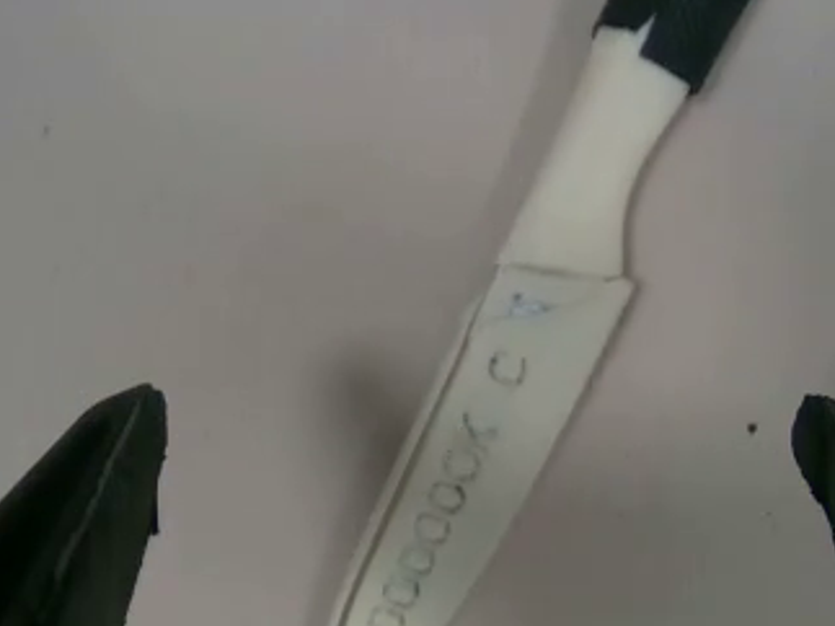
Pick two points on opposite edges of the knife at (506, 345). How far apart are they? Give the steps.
Real size: about 2.9 cm
Endpoints: (461, 325), (586, 382)
Size in the image = sqrt((586 - 461)^2 + (382 - 325)^2) = 137 px
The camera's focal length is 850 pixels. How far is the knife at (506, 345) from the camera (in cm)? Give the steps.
Distance from the camera = focal length * real size / size in the image = 850 * 2.9 / 137 = 18.0 cm
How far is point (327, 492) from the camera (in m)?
0.191
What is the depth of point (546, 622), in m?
0.190
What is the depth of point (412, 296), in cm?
18.5
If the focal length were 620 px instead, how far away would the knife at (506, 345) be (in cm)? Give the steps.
Distance from the camera = focal length * real size / size in the image = 620 * 2.9 / 137 = 13.1 cm
